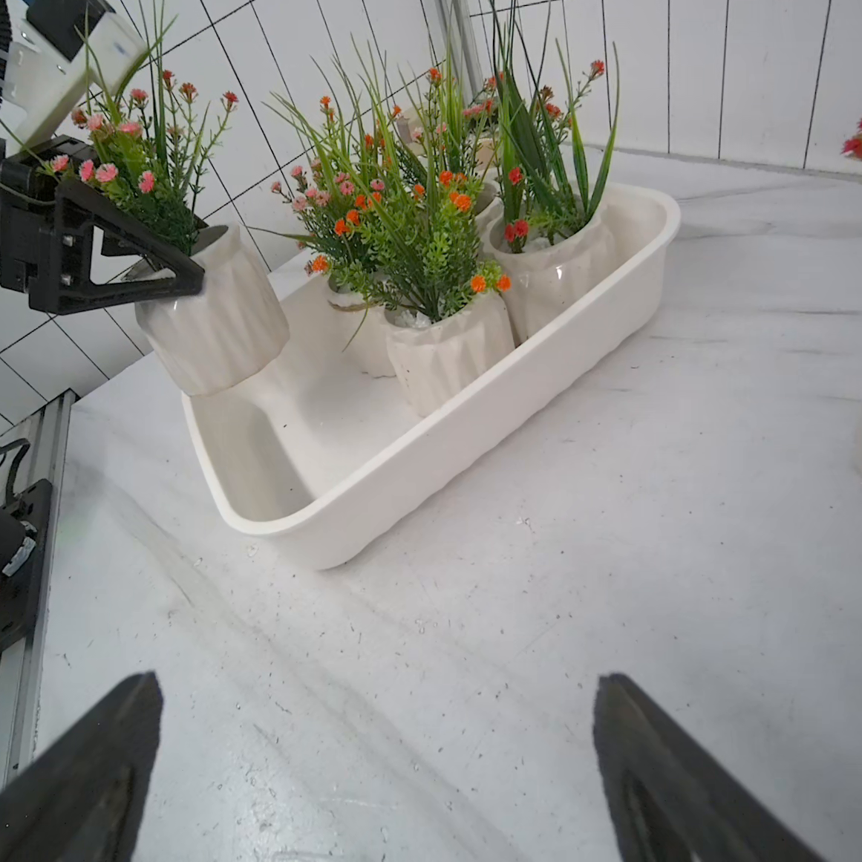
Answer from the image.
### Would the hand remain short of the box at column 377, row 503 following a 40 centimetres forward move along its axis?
no

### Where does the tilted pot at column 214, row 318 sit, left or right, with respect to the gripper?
From what I can see, left.

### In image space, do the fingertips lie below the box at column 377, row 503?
Yes.

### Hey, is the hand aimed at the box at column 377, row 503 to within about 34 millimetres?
no

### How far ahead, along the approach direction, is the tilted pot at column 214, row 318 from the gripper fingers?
24.2 centimetres ahead.

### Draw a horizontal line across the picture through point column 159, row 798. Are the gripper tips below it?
No.

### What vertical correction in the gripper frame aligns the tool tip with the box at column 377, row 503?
Go 8.6 centimetres down.

